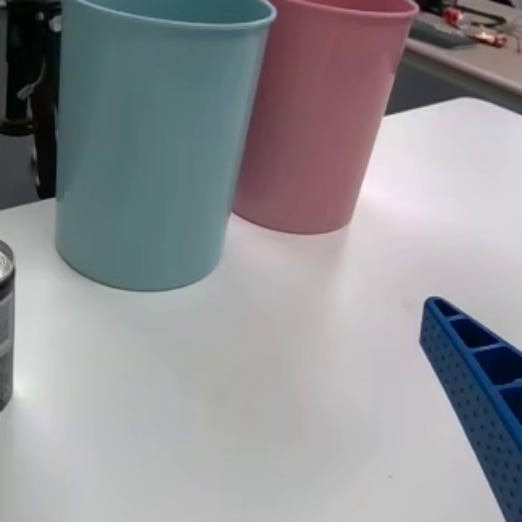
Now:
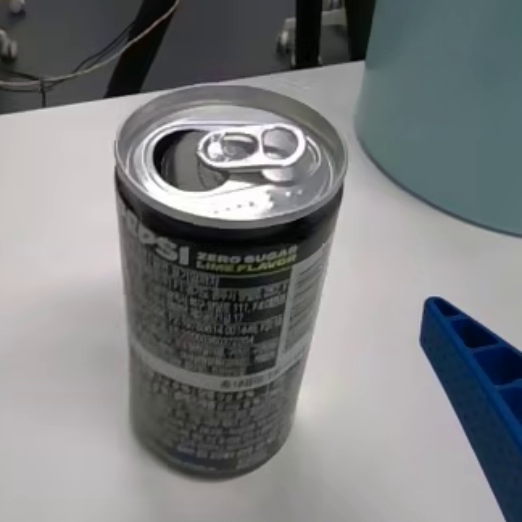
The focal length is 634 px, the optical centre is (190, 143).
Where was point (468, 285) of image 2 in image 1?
[108, 319]
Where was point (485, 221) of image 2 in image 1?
[121, 284]
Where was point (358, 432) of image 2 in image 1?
[44, 392]
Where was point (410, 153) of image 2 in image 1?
[79, 252]
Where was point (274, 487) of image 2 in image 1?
[2, 421]
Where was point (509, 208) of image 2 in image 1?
[131, 276]
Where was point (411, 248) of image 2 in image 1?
[81, 304]
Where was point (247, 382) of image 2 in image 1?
out of view
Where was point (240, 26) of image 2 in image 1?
out of view
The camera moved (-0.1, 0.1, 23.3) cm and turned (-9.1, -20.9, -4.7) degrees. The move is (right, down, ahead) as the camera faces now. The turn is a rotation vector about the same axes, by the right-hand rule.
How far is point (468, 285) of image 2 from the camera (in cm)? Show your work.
In image 1: (108, 319)
Lens distortion: small
Without the rotation = (108, 319) rotated by (9.1, 20.9, 4.7) degrees = (332, 218)
Parallax in x = 332 - 468 = -136 px
Pixels from centre = 332 - 190 = 142 px
Depth = (focal length * move right - pixels from centre * move ahead) / parallax = (634 * (-0.1) - 142 * 23.3) / (-136) = (-63.4 - 3308.6) / (-136) = -3372 / (-136) = 24.8 cm
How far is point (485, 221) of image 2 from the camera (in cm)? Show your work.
In image 1: (121, 284)
Lens distortion: small
Without the rotation = (121, 284) rotated by (9.1, 20.9, 4.7) degrees = (348, 186)
Parallax in x = 348 - 485 = -137 px
Pixels from centre = 348 - 190 = 158 px
Depth = (focal length * move right - pixels from centre * move ahead) / parallax = (634 * (-0.1) - 158 * 23.3) / (-137) = (-63.4 - 3681.4) / (-137) = -3744.8 / (-137) = 27.3 cm
